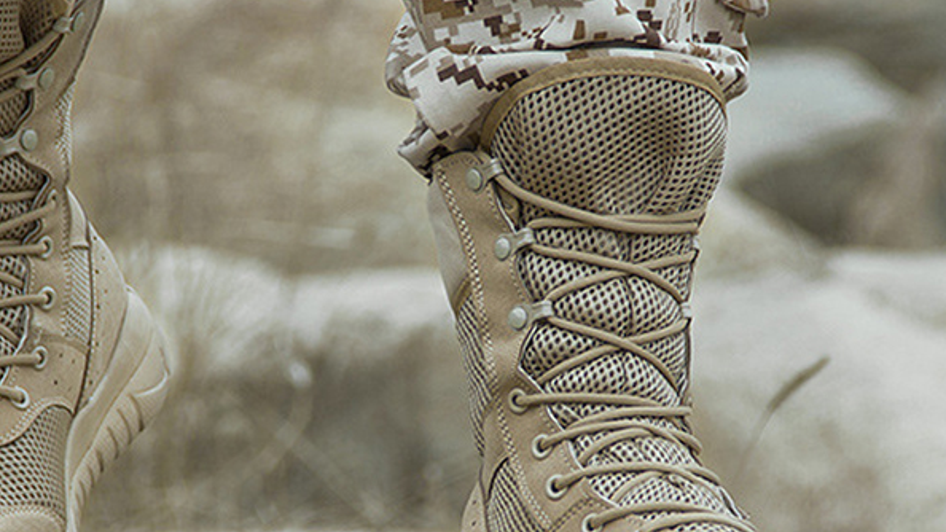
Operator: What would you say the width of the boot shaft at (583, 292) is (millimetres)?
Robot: 98 millimetres
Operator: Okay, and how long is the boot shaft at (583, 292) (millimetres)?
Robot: 181 millimetres
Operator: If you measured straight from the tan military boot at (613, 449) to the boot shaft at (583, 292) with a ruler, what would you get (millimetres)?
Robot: 66 millimetres
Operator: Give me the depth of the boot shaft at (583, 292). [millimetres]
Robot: 1053 millimetres
